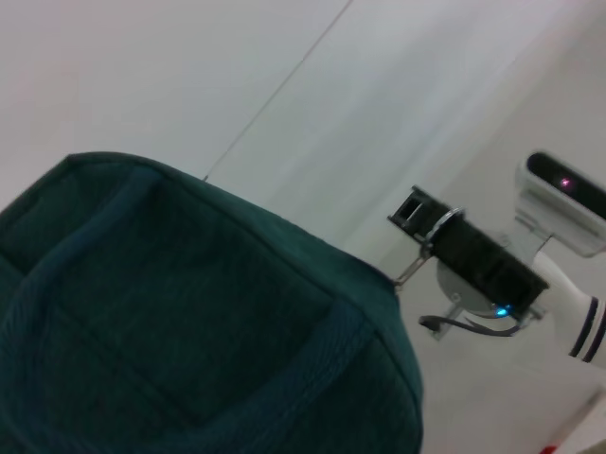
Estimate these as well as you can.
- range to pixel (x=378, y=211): 4 feet
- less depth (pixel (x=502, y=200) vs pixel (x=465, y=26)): pixel (x=465, y=26)
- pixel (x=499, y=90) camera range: 4 feet
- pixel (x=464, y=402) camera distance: 5 feet
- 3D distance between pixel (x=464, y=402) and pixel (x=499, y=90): 3 feet
